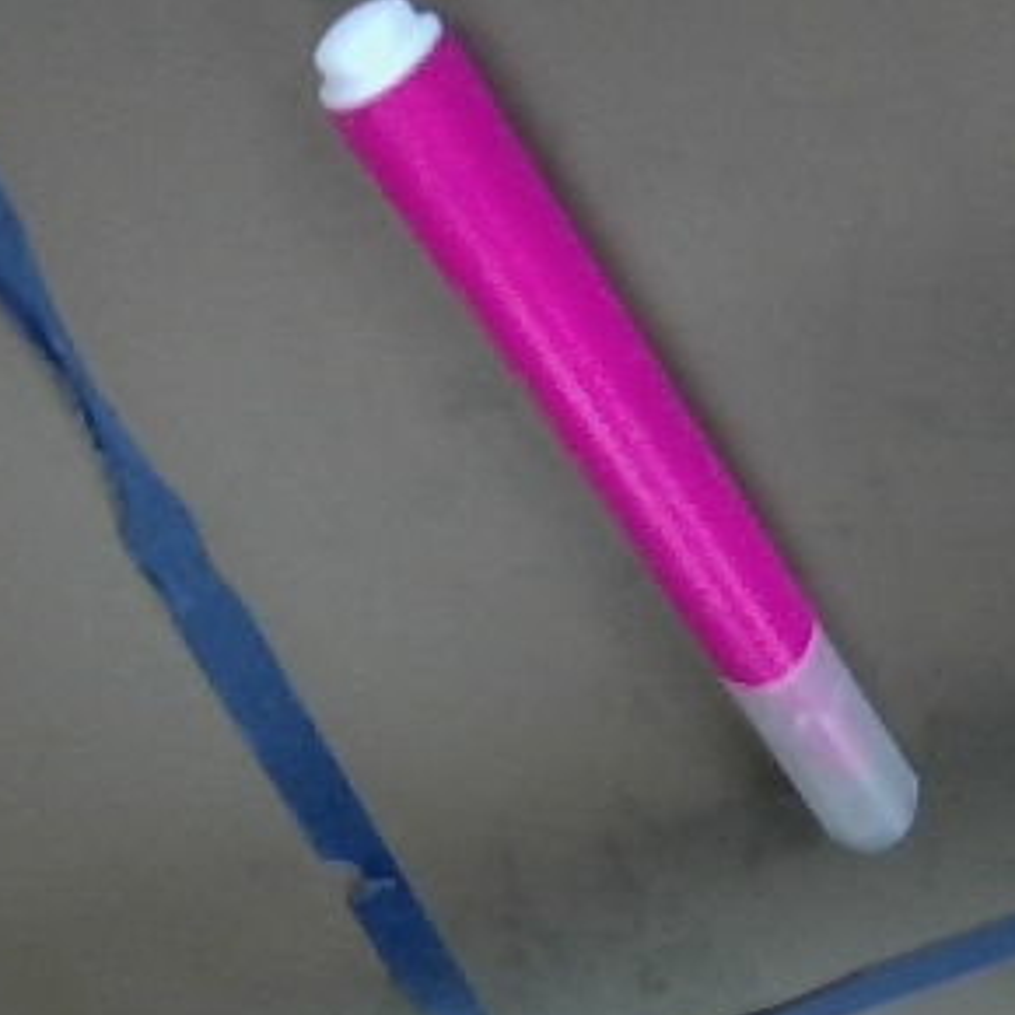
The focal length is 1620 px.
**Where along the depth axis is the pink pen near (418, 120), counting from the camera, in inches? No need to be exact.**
7 in

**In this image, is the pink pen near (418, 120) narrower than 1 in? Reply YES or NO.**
YES

